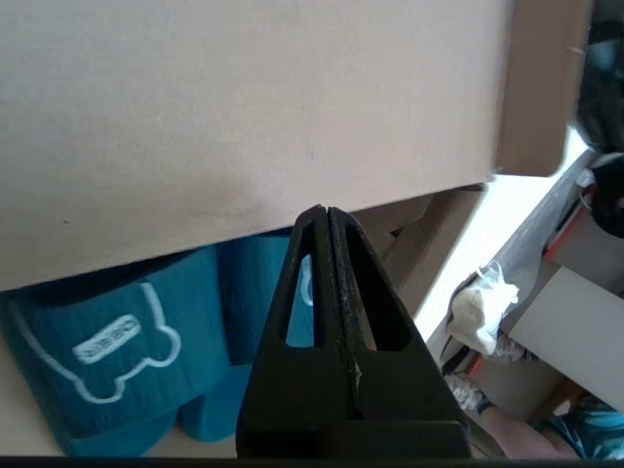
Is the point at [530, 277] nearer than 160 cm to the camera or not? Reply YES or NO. YES
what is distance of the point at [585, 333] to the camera 116.4 cm
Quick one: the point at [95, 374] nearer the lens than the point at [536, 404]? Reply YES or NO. YES
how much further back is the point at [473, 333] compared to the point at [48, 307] 78.0 cm
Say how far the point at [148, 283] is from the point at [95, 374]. 4.8 cm
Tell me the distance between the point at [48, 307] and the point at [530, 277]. 128.0 cm
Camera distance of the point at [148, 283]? 17.2 cm
